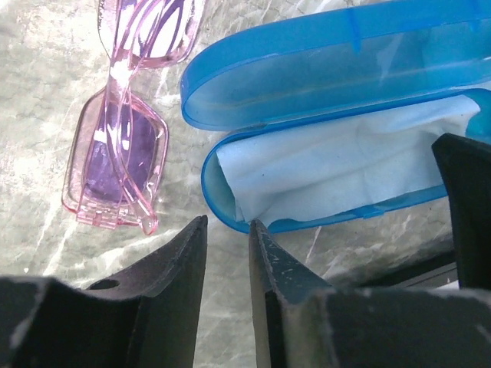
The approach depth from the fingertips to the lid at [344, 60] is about 7 centimetres.
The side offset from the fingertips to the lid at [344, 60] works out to 6 centimetres right.
